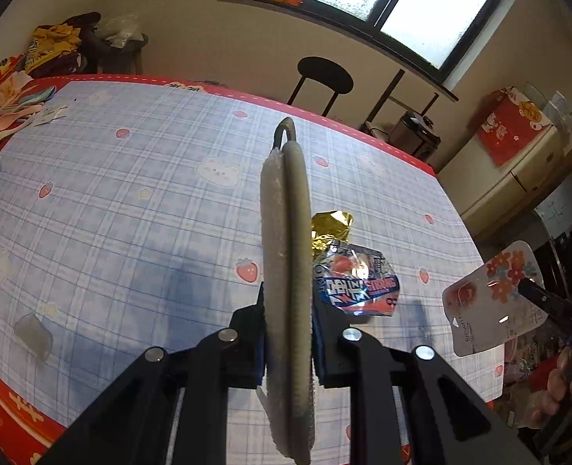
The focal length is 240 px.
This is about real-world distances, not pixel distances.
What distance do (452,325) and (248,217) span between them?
0.327 metres

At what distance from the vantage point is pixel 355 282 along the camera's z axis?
0.267m

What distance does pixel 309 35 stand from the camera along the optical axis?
0.895 metres

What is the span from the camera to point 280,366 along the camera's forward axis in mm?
68

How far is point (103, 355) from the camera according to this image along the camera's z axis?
0.161 m

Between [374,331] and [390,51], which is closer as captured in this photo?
[374,331]

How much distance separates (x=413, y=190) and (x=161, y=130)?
0.534 meters

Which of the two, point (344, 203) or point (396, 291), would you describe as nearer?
point (396, 291)

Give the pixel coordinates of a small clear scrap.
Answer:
[32, 332]

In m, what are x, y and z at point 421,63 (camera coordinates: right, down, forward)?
(0.896, -1.116, 1.097)

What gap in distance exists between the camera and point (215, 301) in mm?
236

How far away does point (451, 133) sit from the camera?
1.443 m

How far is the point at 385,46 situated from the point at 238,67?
0.812 metres

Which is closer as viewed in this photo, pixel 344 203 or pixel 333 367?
pixel 333 367

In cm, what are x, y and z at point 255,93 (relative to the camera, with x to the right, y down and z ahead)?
(-17.2, -76.7, 116.6)

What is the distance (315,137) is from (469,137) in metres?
1.888

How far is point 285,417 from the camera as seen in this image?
0.207ft

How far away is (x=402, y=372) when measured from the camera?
0.193 ft
